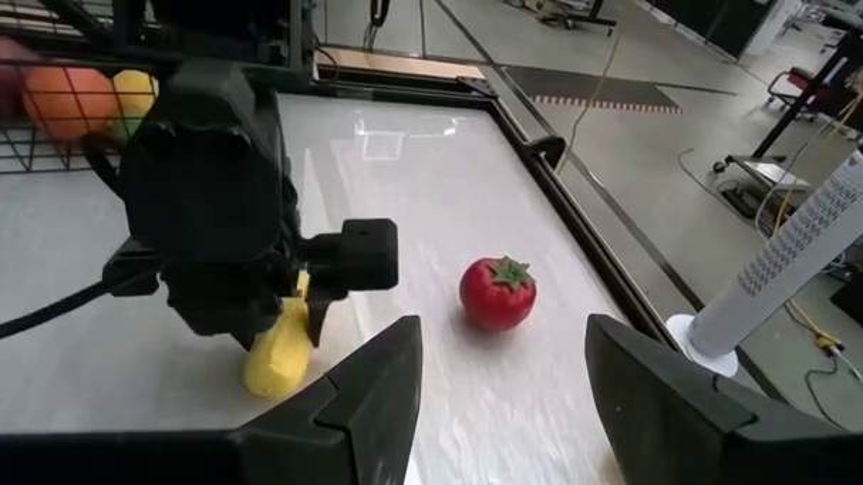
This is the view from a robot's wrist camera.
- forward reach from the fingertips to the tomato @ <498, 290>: 280 mm
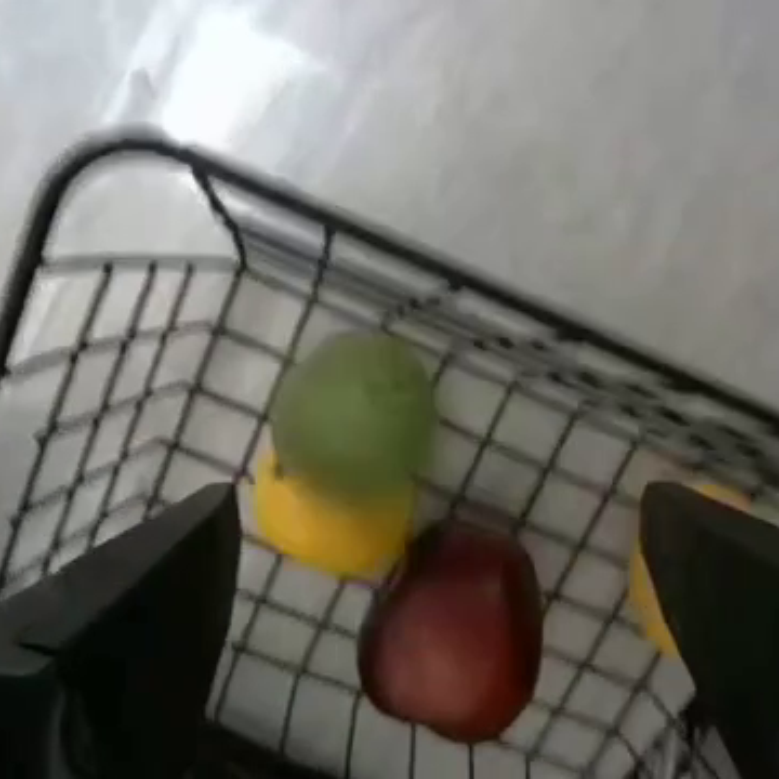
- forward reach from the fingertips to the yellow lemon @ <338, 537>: 89 mm
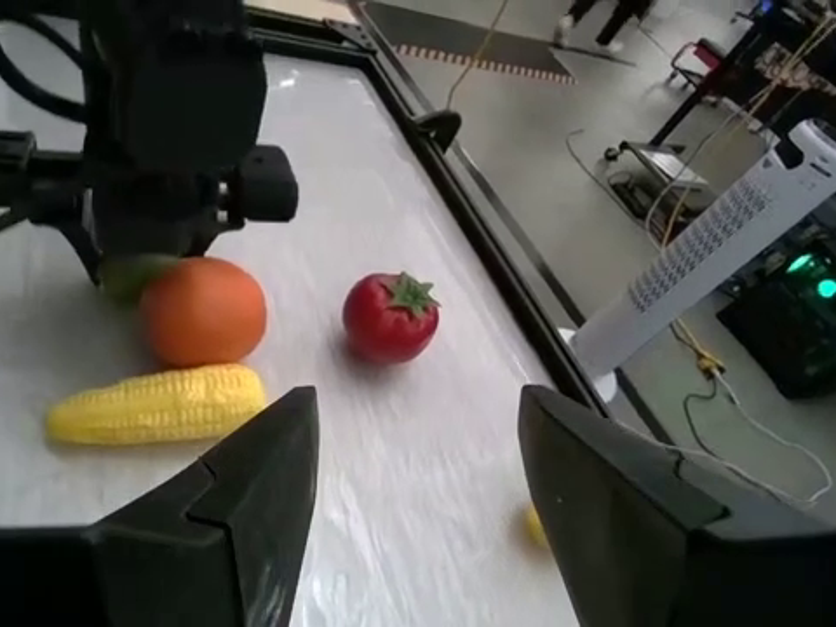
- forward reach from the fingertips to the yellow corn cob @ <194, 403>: 183 mm
